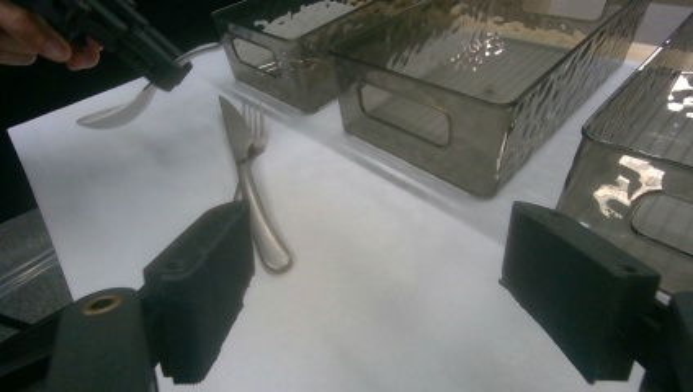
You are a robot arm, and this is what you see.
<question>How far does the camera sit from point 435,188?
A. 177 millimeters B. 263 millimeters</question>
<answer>B</answer>
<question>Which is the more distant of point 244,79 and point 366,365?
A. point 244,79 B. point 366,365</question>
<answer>A</answer>
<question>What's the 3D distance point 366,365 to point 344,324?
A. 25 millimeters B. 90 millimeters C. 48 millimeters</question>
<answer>A</answer>
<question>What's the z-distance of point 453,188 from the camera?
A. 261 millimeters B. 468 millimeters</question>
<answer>A</answer>
